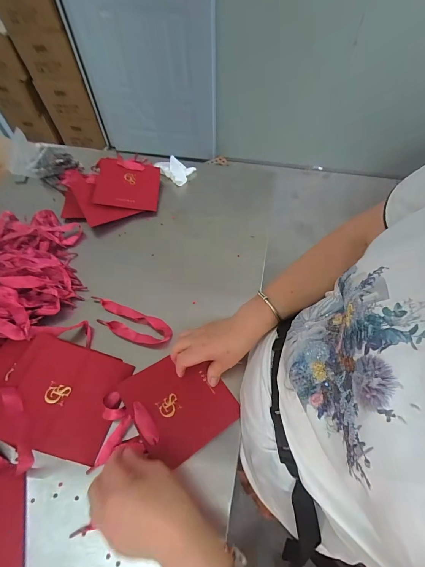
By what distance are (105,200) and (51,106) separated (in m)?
1.912

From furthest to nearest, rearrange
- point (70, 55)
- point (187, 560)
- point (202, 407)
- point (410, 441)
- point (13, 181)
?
point (70, 55) > point (13, 181) > point (202, 407) > point (187, 560) > point (410, 441)

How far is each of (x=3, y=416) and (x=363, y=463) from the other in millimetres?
440

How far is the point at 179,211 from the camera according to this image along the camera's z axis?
63.2cm

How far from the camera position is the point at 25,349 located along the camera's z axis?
1.400 feet

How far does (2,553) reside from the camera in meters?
0.320

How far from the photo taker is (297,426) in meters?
0.265

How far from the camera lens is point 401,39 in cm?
34.0

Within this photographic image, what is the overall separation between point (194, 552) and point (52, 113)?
2568 millimetres

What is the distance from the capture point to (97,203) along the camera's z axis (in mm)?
610

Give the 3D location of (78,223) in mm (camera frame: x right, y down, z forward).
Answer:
(-302, -136, 603)

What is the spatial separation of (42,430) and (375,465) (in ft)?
1.312

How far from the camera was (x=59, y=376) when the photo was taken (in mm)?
400

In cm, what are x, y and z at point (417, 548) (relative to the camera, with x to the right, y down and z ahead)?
(10.8, 13.9, 14.1)

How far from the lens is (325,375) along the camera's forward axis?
0.827 ft

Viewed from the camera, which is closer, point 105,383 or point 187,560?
point 187,560

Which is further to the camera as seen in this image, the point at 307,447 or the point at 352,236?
the point at 352,236

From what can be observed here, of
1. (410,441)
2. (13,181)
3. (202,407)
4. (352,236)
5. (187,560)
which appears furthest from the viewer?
(13,181)

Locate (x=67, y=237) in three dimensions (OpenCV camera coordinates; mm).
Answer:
(-323, -102, 593)

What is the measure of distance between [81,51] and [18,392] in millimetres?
1929

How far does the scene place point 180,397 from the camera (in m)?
0.405

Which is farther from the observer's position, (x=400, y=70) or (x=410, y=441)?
(x=400, y=70)

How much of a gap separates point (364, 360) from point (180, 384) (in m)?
0.293
